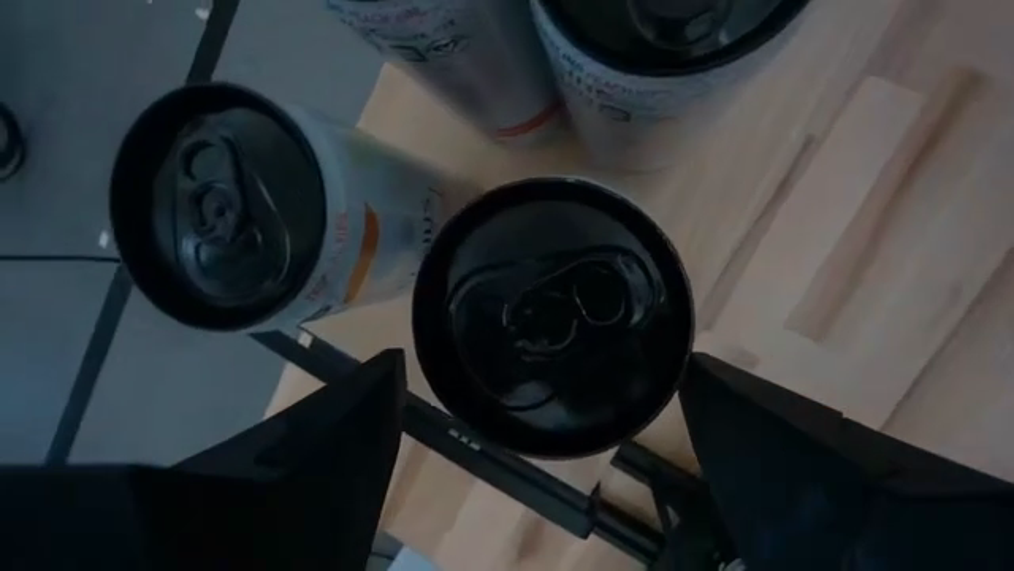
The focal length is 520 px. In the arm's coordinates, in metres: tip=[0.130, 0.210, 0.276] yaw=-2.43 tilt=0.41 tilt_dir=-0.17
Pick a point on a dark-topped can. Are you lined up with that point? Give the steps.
Dark-topped can: at (552, 318)
Spot straight below the gripper: (557, 380)
Offset right in the picture ≈ 0.000 m
Offset up in the picture ≈ 0.013 m
Picture right, in the arm's axes = (cos(yaw), sin(yaw)) = (cos(-2.43), sin(-2.43)) = (-0.757, -0.653)
Picture up, in the arm's axes = (-sin(yaw), cos(yaw)) = (0.653, -0.757)
Move = offset right · picture right + offset up · picture up = 0.000 · (-0.757, -0.653) + 0.013 · (0.653, -0.757) = (0.008, -0.010) m
New position = tip + move = (0.130, 0.210) + (0.008, -0.010) = (0.138, 0.200) m
Length of the move = √(0.008² + (-0.010)²) = 0.013 m
Lined up (within 0.02 m)? 0.013 < 0.02, so yes
